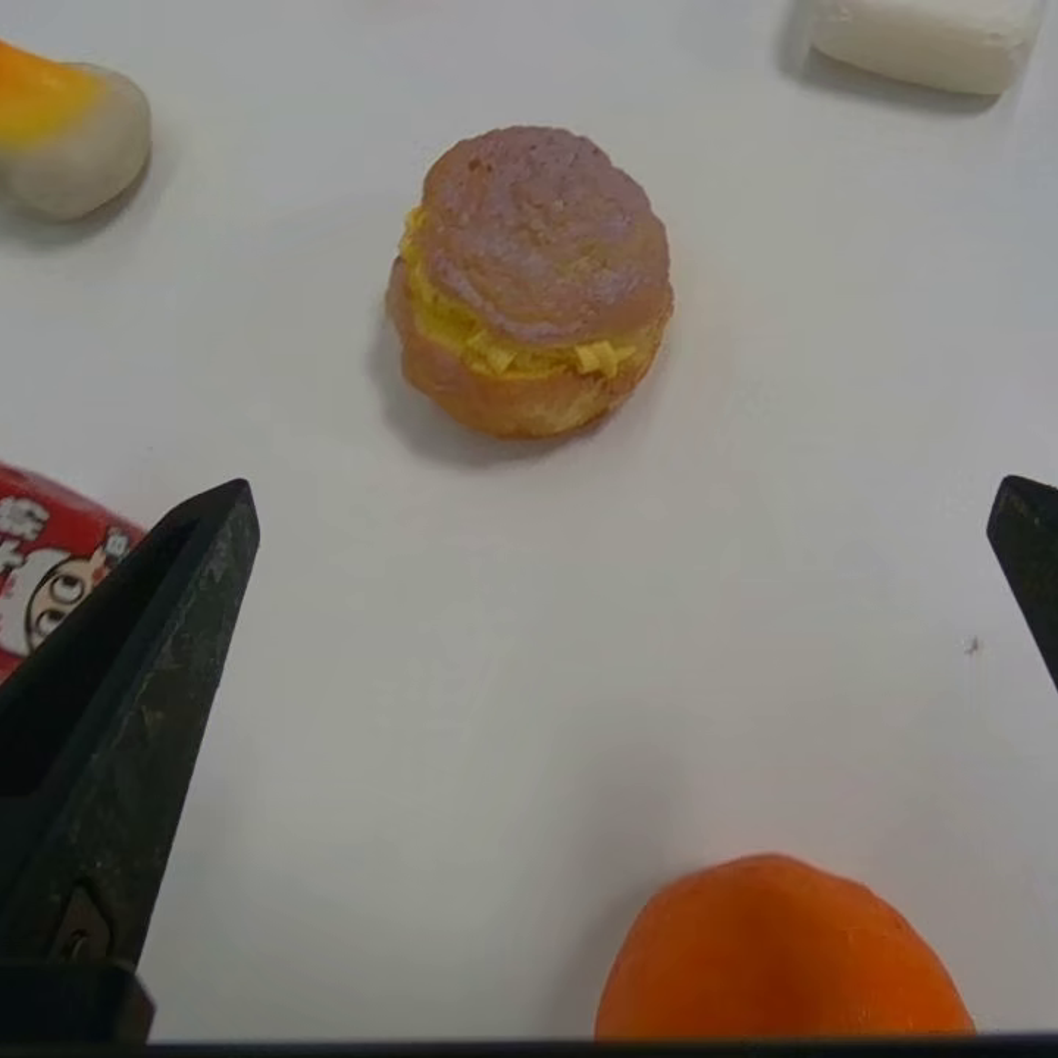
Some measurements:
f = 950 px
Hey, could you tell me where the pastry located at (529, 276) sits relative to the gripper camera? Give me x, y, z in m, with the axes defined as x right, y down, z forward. [-0.005, -0.060, 0.220]
